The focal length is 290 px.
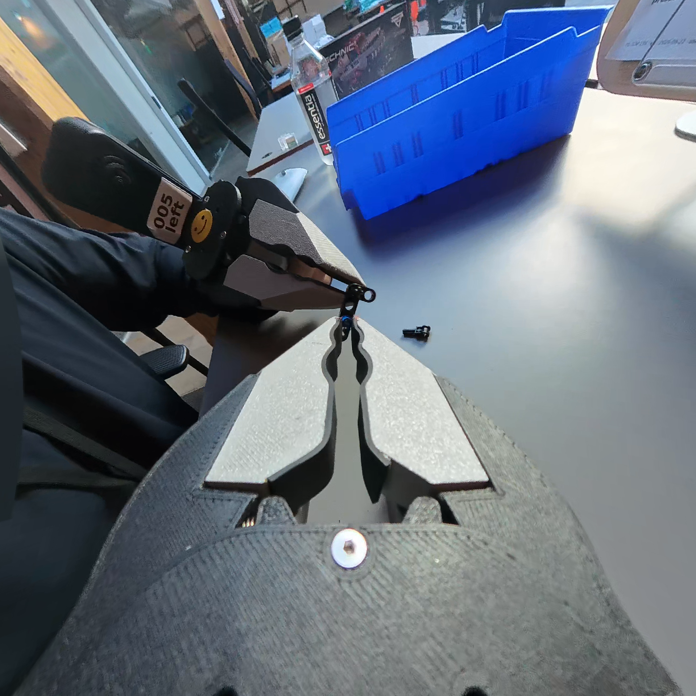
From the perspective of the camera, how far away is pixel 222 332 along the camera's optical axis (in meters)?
0.37

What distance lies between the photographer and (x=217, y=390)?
0.31 meters

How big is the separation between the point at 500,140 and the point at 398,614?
17.79 inches

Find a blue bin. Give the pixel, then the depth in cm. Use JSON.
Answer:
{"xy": [452, 113], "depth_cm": 31.8}

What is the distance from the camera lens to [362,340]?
0.377 ft

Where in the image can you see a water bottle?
(312,94)

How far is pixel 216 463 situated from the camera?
0.223 ft

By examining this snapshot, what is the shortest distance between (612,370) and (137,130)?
17.192 ft

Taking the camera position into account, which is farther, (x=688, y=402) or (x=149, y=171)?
(x=149, y=171)

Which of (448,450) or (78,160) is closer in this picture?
(448,450)

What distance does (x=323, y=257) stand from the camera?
0.536ft

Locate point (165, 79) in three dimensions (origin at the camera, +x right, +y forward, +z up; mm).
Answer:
(-2738, 4380, 4021)

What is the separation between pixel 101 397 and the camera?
0.28m

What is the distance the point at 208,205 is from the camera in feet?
0.72

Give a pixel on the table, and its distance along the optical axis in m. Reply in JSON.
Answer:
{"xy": [416, 331], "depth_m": 0.247}

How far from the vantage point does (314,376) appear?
9.5 cm

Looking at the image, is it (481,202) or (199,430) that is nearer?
(199,430)

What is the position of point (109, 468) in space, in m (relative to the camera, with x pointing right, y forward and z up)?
(-0.228, 0.279, -0.115)

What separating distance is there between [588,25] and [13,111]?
1.10 metres

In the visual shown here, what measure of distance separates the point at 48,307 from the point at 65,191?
0.20 meters
